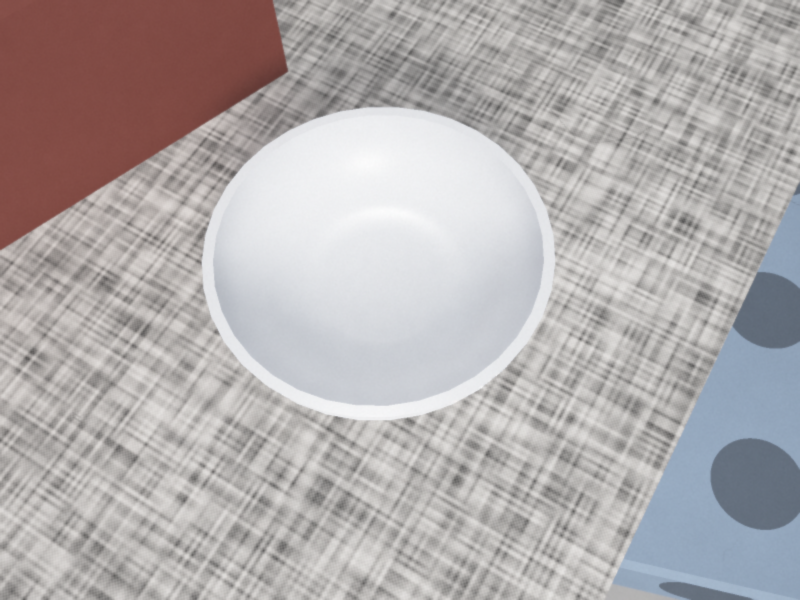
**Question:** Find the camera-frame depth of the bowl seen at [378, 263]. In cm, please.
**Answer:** 26 cm.

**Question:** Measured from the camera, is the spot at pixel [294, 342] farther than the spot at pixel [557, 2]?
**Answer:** No.

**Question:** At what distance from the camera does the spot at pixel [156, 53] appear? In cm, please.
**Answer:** 26 cm.

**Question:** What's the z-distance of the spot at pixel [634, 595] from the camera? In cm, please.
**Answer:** 110 cm.

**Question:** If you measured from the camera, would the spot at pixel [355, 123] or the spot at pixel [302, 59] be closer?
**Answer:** The spot at pixel [355, 123].

